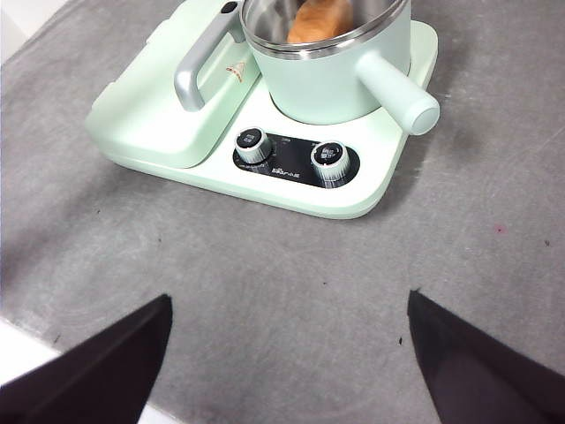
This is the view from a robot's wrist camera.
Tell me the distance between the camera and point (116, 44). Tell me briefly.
Looks like 70.3 cm.

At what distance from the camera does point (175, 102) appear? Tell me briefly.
42.8 cm.

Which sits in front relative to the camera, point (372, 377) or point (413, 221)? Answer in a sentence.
Point (372, 377) is closer to the camera.

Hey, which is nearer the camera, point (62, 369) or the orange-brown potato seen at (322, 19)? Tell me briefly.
Point (62, 369), by the look of it.

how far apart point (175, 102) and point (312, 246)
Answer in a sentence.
I get 21.2 cm.

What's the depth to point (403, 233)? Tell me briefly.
Close to 37.5 cm.

